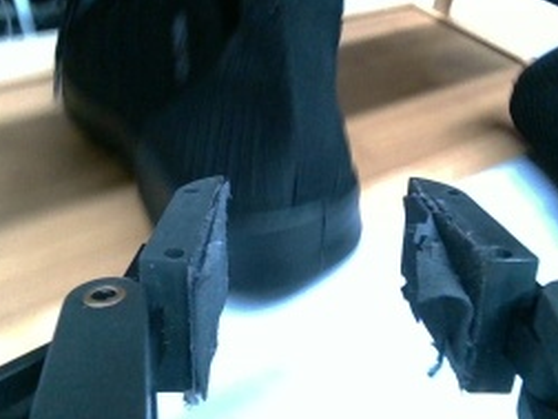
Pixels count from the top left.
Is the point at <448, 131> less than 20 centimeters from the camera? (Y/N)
N
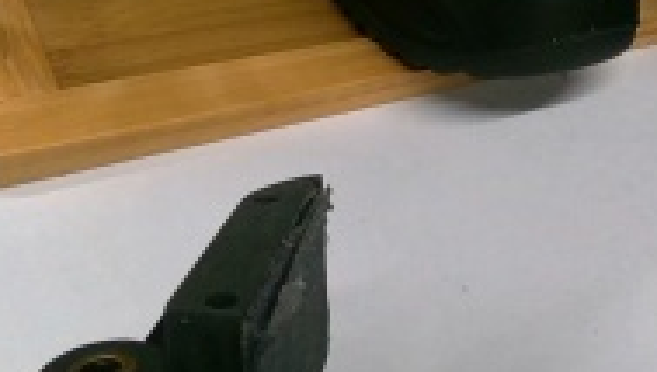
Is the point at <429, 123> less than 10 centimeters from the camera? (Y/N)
N
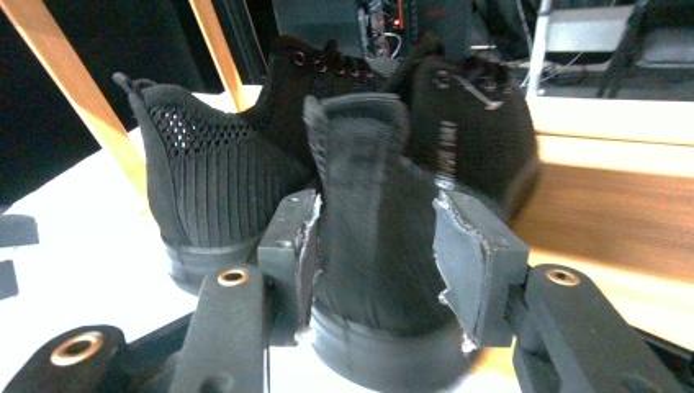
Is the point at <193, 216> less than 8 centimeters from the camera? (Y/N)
N
